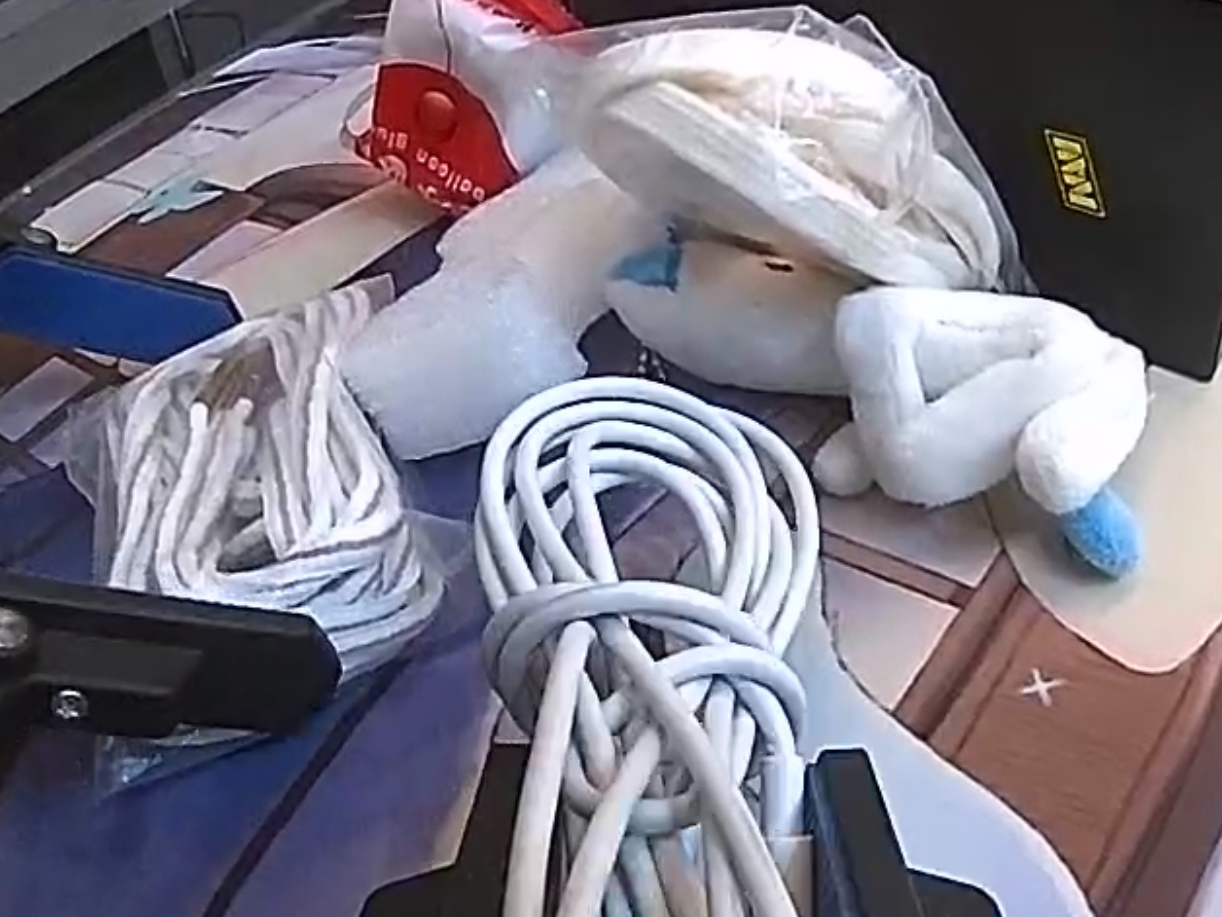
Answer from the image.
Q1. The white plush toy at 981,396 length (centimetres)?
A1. 4.6

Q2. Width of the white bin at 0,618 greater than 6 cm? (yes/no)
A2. no white bin visible

